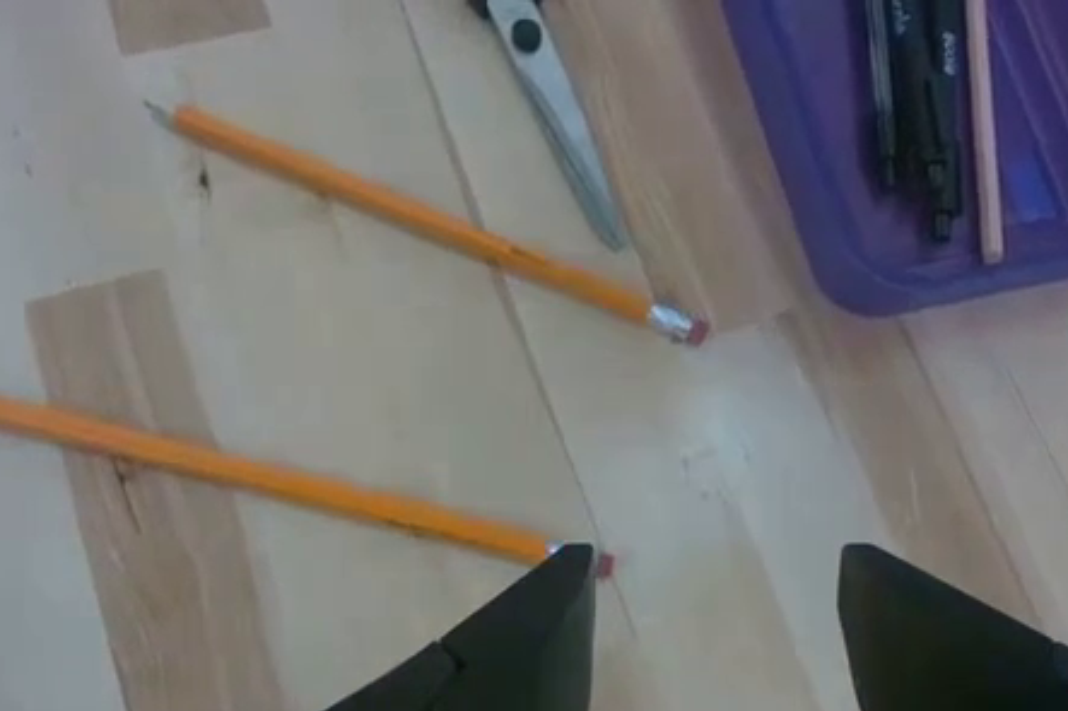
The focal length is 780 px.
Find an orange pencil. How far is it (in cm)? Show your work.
Position in the image: (210, 131)
Edge pixels: (145, 103), (704, 335)
Size in the image = sqrt((704 - 145)**2 + (335 - 103)**2) = 605 px
Real size ~ 19.1 cm
Depth = focal length * real size / size in the image = 780 * 19.1 / 605 = 24.6 cm
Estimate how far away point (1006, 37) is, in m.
0.300
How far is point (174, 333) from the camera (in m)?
0.228
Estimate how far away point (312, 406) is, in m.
0.229
